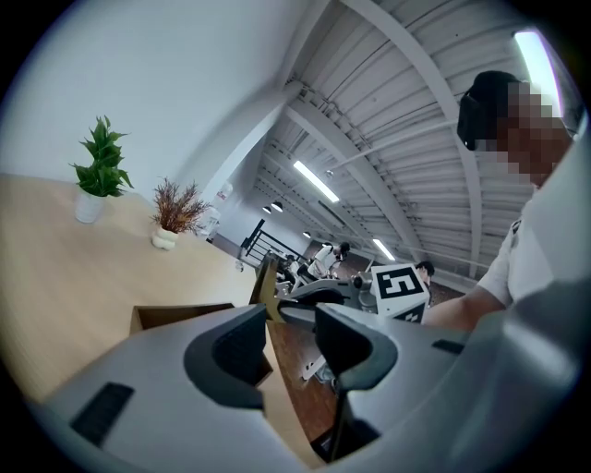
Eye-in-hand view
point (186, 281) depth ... 0.39 m
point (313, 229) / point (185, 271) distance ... 4.61 m
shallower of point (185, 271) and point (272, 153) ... point (185, 271)
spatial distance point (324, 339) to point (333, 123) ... 2.54 m
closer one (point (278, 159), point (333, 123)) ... point (333, 123)
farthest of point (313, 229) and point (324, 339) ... point (313, 229)
